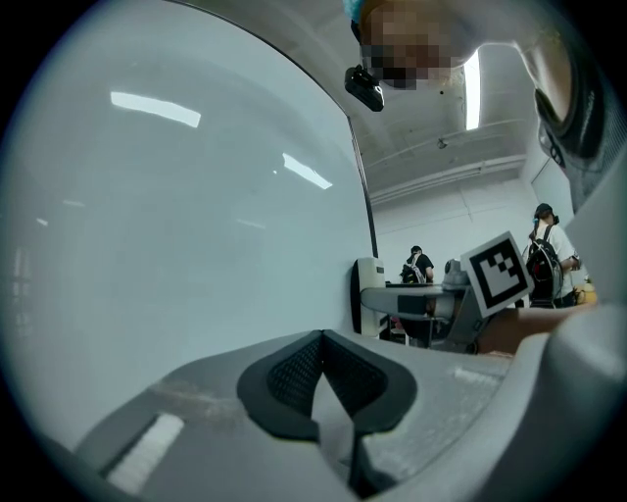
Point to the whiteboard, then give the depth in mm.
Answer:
(177, 226), 90 mm

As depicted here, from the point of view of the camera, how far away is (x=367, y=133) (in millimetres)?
2026

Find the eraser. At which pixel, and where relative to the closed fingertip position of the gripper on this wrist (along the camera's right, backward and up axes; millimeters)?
[371,274], offset (80, -108, 20)

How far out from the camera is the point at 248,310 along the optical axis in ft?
0.41

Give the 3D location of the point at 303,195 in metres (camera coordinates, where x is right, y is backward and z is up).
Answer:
(-0.016, -0.202, 0.081)

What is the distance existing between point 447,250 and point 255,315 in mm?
3487

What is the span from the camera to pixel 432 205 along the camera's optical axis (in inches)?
99.30

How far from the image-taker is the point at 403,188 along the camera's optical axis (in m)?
2.79

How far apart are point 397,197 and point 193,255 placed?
3.64 m

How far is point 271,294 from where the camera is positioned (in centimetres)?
14.4

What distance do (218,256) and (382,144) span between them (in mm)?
3113

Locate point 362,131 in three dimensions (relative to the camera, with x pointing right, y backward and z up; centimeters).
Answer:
(80.6, -200.3, 202.5)

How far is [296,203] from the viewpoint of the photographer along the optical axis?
0.19 metres

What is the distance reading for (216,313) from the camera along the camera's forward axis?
0.10m

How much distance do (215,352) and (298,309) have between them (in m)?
0.10

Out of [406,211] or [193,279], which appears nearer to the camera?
[193,279]

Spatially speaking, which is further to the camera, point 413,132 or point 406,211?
point 406,211

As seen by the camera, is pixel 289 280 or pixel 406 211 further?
pixel 406 211

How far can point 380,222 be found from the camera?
311.7cm
